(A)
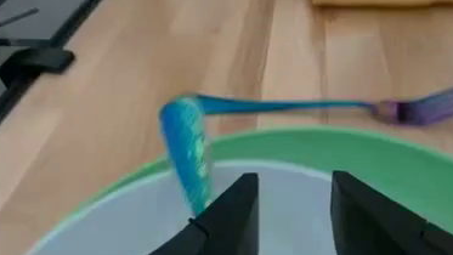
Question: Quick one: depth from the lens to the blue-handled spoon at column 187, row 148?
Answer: 142 mm.

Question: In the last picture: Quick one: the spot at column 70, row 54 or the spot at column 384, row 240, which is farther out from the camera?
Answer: The spot at column 70, row 54.

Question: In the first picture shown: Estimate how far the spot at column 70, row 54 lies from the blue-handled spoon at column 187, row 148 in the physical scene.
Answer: 238 mm.

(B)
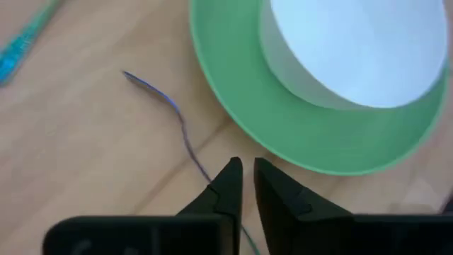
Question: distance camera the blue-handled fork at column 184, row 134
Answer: 193 mm.

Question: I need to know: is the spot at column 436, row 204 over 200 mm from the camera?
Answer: Yes.

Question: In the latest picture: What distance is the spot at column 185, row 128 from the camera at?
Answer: 194 mm.

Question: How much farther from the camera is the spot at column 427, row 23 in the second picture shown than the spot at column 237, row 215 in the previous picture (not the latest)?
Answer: 113 mm.

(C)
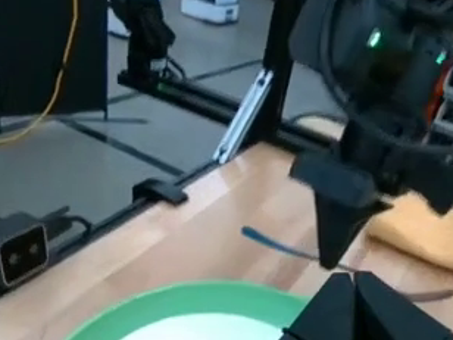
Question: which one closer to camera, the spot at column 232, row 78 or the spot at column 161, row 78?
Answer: The spot at column 161, row 78.

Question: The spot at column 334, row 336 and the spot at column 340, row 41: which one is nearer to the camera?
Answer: The spot at column 334, row 336.

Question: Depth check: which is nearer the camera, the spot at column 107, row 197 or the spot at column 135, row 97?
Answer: The spot at column 107, row 197.

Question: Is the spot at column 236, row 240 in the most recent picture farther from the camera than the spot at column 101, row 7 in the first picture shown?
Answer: Yes.

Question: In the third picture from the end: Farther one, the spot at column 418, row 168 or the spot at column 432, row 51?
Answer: The spot at column 432, row 51.

